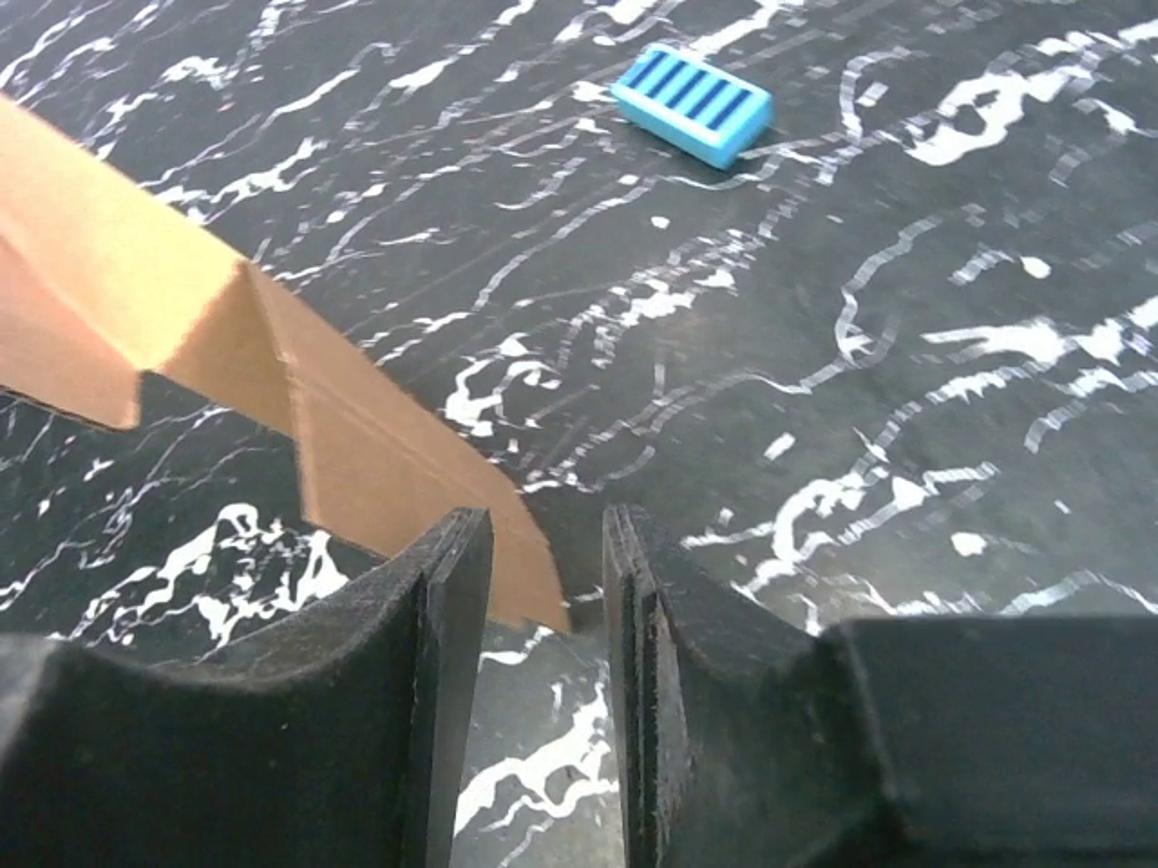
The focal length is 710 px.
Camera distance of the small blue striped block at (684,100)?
271 millimeters

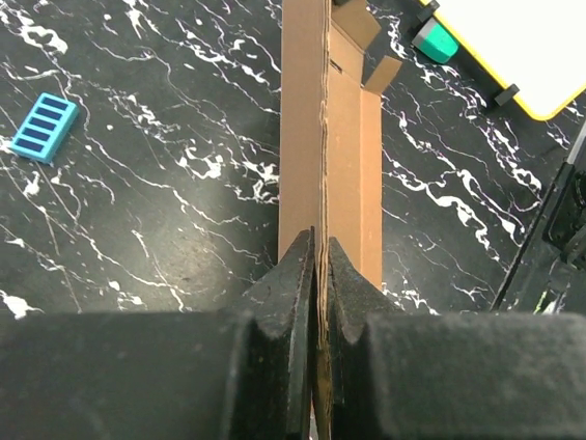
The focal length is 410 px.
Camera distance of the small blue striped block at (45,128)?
347 millimeters

